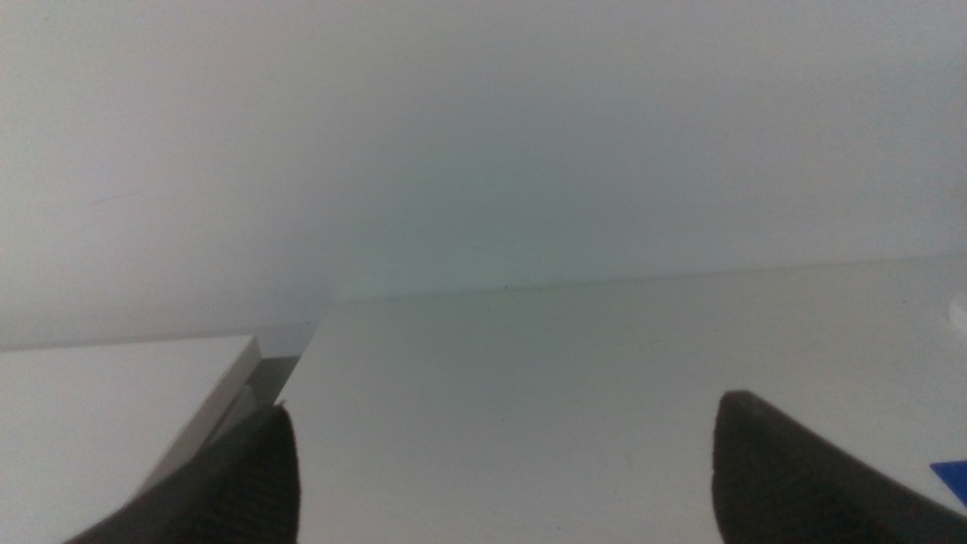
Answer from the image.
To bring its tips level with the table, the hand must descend 0.19 m.
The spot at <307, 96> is 0.20 m above the table.
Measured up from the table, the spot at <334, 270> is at 0.03 m.
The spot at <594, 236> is 0.05 m above the table.
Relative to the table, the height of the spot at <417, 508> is 0.00 m.
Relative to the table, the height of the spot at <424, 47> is 0.23 m.
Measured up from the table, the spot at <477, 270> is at 0.02 m.
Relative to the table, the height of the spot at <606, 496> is 0.00 m.
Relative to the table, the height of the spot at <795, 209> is 0.06 m.
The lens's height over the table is 0.26 m.
